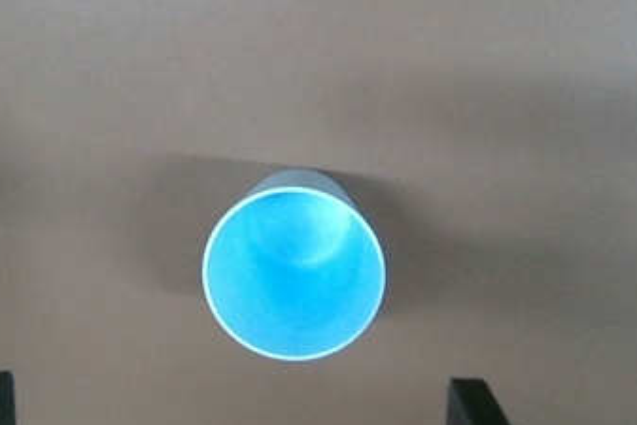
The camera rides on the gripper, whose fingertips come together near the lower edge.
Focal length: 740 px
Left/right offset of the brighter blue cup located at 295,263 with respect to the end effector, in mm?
Roughly 19 mm right.

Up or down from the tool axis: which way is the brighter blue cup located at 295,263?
It's down.

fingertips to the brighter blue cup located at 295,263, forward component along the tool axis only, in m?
0.228 m or so.

